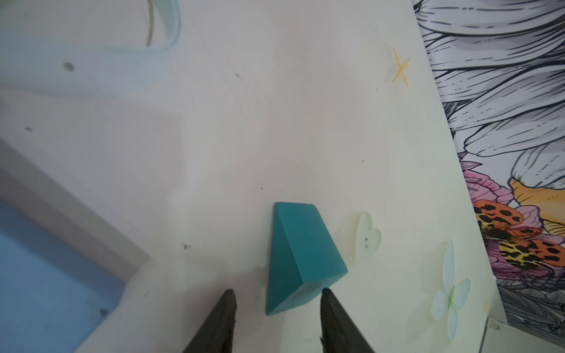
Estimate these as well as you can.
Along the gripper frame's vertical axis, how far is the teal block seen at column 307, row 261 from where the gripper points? 1.5 cm up
